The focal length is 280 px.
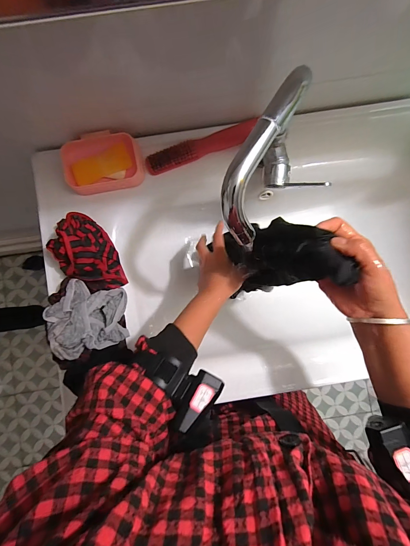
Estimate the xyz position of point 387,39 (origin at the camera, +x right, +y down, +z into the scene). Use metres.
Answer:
(0.343, -0.440, 0.530)

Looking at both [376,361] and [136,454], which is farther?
[376,361]

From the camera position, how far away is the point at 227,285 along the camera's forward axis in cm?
40.9

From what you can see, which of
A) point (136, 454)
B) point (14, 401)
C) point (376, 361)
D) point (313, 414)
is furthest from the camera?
point (14, 401)

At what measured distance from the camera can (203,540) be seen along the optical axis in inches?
7.24

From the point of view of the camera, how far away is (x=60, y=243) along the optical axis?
43.5 cm

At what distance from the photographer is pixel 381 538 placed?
18.1 cm

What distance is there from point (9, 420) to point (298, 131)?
1472 mm

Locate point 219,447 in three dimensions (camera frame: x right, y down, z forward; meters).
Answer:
(0.014, 0.168, 0.272)

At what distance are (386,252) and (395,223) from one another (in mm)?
58

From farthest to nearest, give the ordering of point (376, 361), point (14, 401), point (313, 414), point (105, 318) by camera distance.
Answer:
point (14, 401) → point (313, 414) → point (105, 318) → point (376, 361)

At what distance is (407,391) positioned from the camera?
0.952 feet

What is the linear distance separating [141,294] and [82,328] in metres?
0.12

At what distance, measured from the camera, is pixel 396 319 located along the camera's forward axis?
300mm

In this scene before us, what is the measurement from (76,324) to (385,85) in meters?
0.74

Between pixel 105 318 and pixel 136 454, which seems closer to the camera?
pixel 136 454

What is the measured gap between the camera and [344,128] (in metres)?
0.51

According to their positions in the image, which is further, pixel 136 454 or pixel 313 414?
pixel 313 414

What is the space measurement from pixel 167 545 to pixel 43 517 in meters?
0.09

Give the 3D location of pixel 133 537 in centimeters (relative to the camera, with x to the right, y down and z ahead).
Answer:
(-4.5, 16.7, 17.7)

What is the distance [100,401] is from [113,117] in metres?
0.49

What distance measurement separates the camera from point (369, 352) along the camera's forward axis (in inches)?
12.65

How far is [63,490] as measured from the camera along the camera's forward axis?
21.0 centimetres
